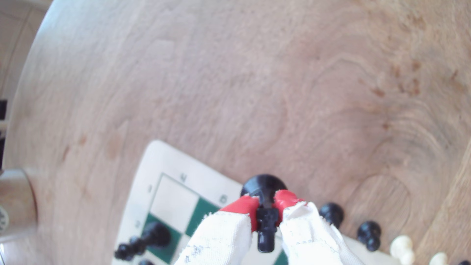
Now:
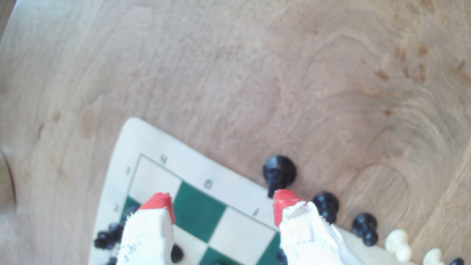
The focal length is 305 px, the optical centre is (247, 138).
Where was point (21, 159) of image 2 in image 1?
[45, 179]
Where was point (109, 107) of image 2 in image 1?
[134, 131]
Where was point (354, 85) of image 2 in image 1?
[353, 103]
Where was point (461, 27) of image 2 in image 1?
[452, 39]
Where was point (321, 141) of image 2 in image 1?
[326, 156]
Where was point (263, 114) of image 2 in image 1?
[273, 133]
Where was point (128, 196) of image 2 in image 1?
[149, 213]
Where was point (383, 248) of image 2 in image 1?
[388, 254]
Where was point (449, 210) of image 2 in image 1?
[452, 214]
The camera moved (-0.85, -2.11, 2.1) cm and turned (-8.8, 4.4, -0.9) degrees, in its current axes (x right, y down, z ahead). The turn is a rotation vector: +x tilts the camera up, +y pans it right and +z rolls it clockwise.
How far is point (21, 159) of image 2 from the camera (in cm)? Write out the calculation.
Same point in image 1: (45, 179)
Lens distortion: too large to triangulate
Depth: about 25.2 cm
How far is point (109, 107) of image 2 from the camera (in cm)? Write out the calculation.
Same point in image 1: (134, 131)
Lens distortion: too large to triangulate
Depth: about 21.8 cm
